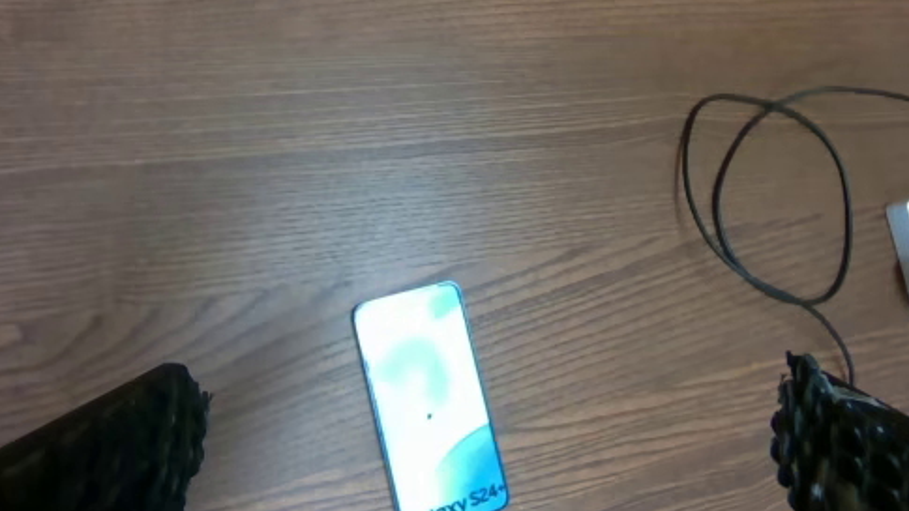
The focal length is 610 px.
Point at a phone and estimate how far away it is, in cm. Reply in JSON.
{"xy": [413, 328], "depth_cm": 41.4}
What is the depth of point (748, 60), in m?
0.595
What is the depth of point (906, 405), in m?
0.574
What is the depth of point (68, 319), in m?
0.354
